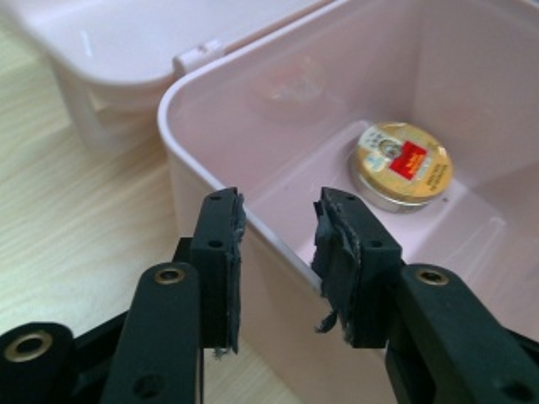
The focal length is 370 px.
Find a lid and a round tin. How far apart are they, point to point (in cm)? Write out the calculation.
Lid: at (117, 39), depth ≈ 20.6 cm
Round tin: at (401, 164), depth ≈ 26.1 cm
Offset in the image plane ≈ 19.5 cm
Depth offset = 26.1 - 20.6 = 5.5 cm
Straight-line distance = √(offset in the image plane² + depth offset²) = √(19.5² + 5.5²) = 20.3 cm
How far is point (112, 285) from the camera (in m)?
0.219
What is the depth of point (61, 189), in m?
0.250
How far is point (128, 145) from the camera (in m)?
0.277
